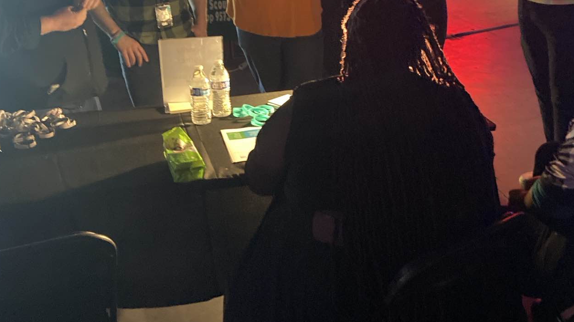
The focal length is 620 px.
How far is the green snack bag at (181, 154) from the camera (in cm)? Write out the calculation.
Opposite edges: (173, 127), (193, 181)
Actual span ≈ 15.1 cm
Apparent span = √((193 - 173)² + (181 - 127)²) = 58 px
Distance = focal length × actual span / apparent span = 620 × 15.1 / 58 = 161.4 cm
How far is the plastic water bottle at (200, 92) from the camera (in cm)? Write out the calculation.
Opposite edges: (199, 65), (202, 125)
Actual span ≈ 18.5 cm
Apparent span = √((202 - 199)² + (125 - 65)²) = 60 px
Distance = focal length × actual span / apparent span = 620 × 18.5 / 60 = 191.2 cm
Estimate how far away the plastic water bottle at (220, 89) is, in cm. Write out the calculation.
Opposite edges: (218, 60), (223, 118)
Actual span ≈ 18.5 cm
Apparent span = √((223 - 218)² + (118 - 60)²) = 58 px
Distance = focal length × actual span / apparent span = 620 × 18.5 / 58 = 197.8 cm
